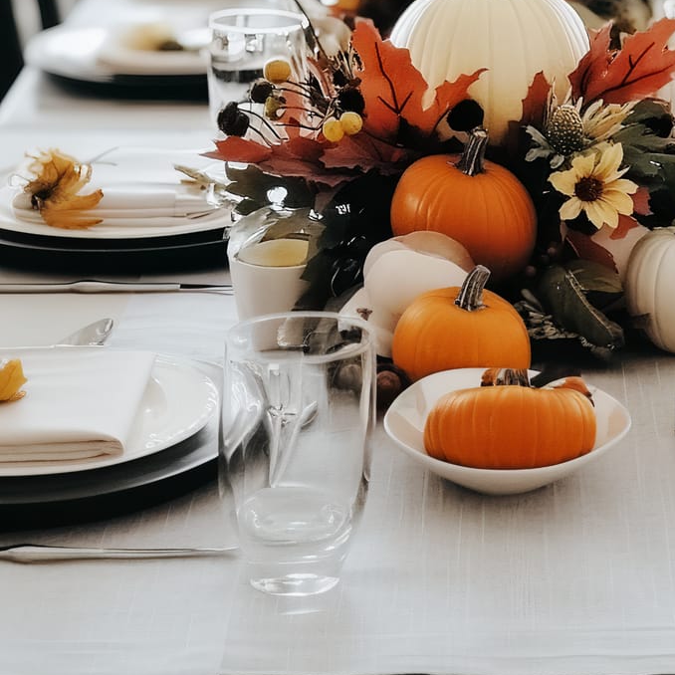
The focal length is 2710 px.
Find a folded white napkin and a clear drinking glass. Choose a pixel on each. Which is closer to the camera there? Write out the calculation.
Folded white napkin: pixel (133, 202), depth ≈ 196.9 cm
Clear drinking glass: pixel (298, 446), depth ≈ 145.0 cm
Comparison: 145.0 < 196.9
Answer: clear drinking glass
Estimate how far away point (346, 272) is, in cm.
175.2
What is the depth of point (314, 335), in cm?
146.2
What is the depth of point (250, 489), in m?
1.441
